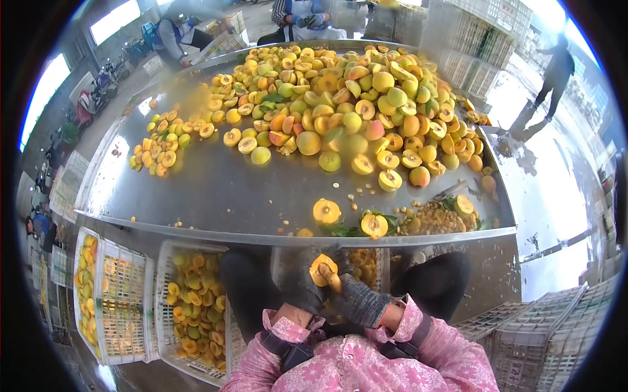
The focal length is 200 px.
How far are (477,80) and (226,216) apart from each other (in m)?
1.541

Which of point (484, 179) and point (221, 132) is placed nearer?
point (484, 179)

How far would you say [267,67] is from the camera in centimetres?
68.9

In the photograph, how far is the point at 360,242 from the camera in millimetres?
408

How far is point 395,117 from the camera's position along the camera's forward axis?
20.39 inches

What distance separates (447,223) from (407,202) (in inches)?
4.84

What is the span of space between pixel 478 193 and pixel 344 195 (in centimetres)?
44.2

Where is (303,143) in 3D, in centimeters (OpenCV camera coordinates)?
(-5.0, -15.0, 52.2)

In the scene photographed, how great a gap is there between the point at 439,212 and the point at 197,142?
0.851m

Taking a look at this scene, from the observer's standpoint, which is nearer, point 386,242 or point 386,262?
point 386,242

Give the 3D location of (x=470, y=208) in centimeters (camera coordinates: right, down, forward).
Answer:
(38.9, 2.1, 42.9)

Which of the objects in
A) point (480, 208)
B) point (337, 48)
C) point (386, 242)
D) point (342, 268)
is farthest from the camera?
point (337, 48)

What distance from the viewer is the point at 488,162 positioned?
1.748ft

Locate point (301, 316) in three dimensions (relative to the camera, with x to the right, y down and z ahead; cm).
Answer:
(-3.5, 19.6, 29.8)

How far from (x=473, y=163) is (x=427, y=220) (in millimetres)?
309

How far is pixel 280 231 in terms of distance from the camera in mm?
480

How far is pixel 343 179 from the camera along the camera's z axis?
0.537 m

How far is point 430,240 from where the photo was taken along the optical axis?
0.405m

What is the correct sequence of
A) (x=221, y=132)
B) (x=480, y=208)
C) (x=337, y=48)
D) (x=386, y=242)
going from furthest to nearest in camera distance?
1. (x=337, y=48)
2. (x=221, y=132)
3. (x=480, y=208)
4. (x=386, y=242)

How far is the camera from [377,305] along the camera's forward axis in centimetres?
28.6

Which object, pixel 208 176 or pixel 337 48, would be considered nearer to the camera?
pixel 208 176

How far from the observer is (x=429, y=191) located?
517mm

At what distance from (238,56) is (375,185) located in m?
1.142
